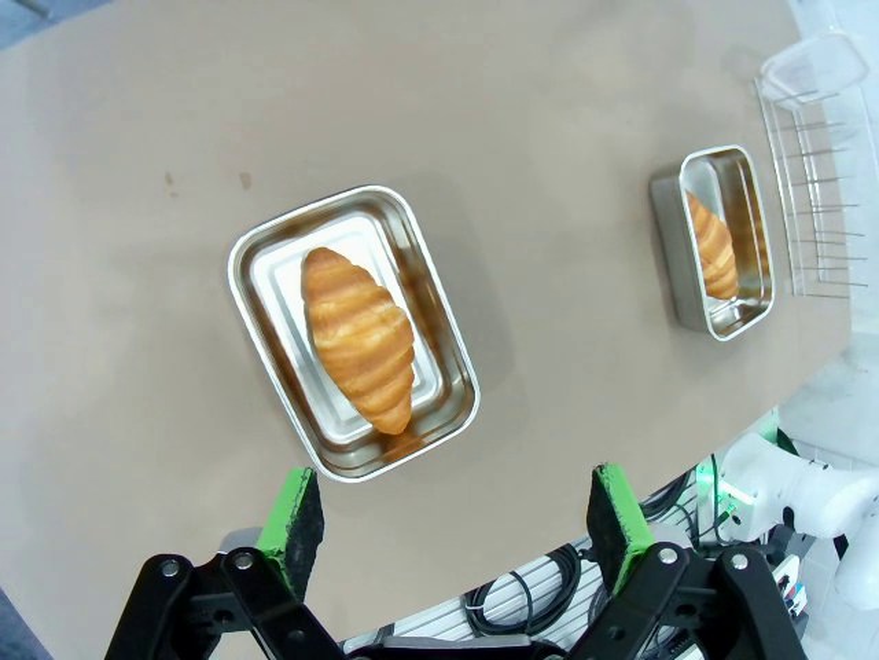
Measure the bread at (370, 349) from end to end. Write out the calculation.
Physical size ≈ 12.6 cm
Opposite edges: (304, 264), (411, 401)
Apparent size = √((411 − 304)² + (401 − 264)²) = 174 px
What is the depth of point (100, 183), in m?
0.292
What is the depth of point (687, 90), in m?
0.452
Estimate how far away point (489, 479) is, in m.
0.430
